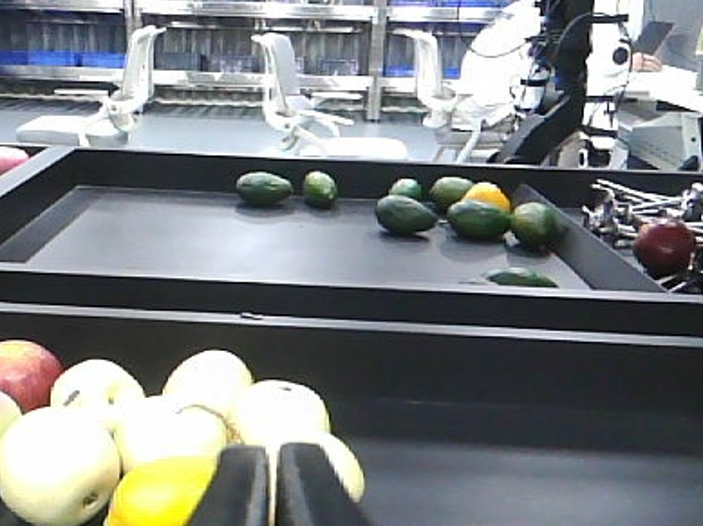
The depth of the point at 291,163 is 162 centimeters.
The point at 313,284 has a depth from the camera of 93 centimeters.
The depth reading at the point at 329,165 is 162 centimeters.
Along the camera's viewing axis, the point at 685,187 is 164 centimeters out.
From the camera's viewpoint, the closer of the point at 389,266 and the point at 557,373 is the point at 557,373.
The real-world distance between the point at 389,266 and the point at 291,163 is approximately 45 centimeters.
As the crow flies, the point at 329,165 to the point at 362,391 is 83 centimeters.
